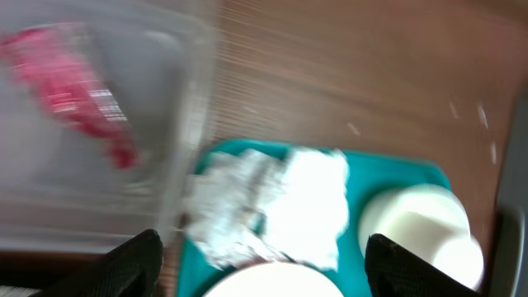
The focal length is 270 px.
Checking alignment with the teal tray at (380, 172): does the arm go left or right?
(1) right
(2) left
(1) right
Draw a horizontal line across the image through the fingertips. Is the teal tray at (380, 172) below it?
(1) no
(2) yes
(1) no
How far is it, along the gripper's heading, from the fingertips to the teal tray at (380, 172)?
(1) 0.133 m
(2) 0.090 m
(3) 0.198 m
(3) 0.198 m
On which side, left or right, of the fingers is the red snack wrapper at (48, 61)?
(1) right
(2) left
(2) left
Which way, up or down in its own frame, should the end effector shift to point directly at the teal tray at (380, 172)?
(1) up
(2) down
(2) down
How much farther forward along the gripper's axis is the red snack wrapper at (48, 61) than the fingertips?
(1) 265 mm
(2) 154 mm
(2) 154 mm
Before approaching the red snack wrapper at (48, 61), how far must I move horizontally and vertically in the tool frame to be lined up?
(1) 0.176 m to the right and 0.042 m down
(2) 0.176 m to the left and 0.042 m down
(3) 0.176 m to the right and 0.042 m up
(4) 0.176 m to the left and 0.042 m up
(4) 0.176 m to the left and 0.042 m up
